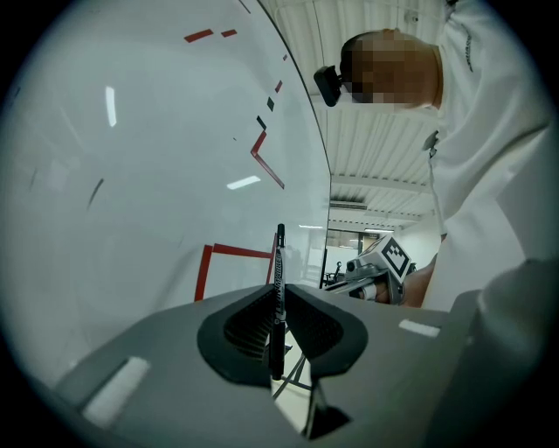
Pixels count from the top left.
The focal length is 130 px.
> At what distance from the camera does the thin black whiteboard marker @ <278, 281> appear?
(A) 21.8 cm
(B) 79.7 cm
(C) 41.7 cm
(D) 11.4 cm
D
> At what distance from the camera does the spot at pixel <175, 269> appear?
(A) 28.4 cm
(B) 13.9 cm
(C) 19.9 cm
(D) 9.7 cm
D
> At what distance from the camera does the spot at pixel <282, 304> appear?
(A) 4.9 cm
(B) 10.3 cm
B
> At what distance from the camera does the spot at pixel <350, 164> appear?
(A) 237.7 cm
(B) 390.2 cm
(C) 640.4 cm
A
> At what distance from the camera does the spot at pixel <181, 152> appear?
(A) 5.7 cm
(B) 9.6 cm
B
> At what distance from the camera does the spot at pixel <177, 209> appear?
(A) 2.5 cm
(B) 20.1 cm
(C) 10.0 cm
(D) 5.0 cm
C
